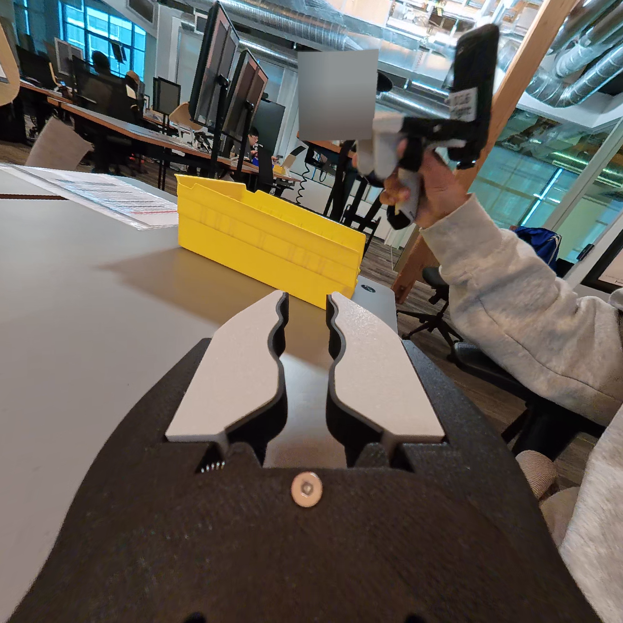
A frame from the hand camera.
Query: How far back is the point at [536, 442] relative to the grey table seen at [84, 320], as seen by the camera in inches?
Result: 5.1 inches.
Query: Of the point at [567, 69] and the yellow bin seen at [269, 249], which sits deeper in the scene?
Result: The point at [567, 69].
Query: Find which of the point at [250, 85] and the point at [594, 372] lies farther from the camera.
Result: The point at [250, 85].
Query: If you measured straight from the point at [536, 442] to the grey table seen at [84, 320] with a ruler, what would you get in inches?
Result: 21.1 inches.
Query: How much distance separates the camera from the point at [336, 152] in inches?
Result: 60.5 inches.
